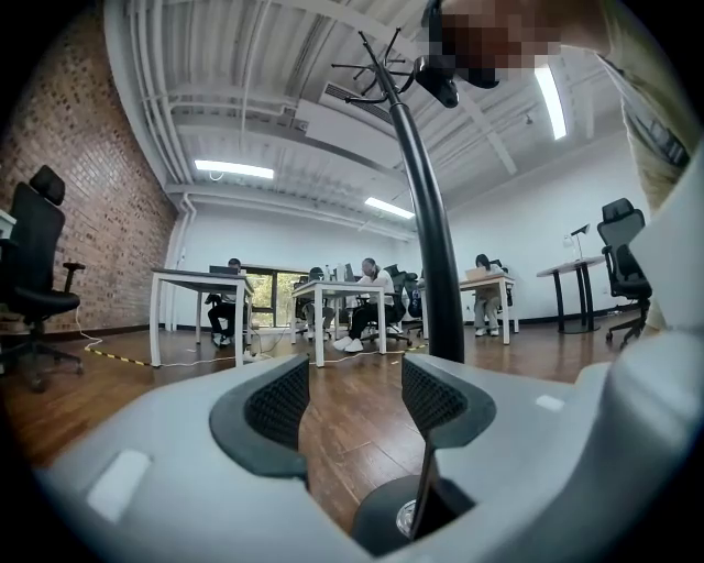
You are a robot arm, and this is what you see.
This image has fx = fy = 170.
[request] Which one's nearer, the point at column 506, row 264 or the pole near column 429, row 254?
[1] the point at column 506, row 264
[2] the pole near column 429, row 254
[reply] [2]
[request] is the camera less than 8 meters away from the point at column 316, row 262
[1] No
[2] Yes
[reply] [2]
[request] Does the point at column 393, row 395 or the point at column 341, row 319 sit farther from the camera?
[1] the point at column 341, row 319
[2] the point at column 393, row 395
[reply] [1]
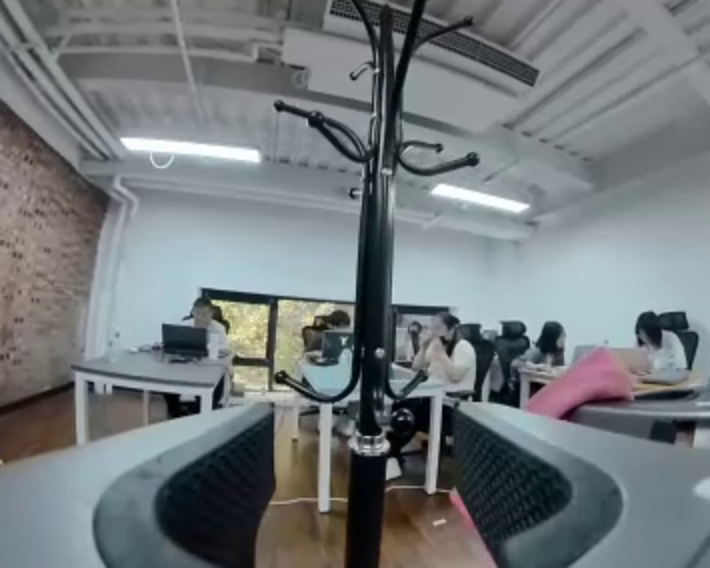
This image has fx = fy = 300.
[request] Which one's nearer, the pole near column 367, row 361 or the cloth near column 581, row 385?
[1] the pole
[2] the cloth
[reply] [2]
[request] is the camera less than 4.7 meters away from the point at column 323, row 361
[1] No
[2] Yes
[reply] [2]
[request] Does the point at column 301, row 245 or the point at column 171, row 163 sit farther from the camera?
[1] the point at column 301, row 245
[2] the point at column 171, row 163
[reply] [1]
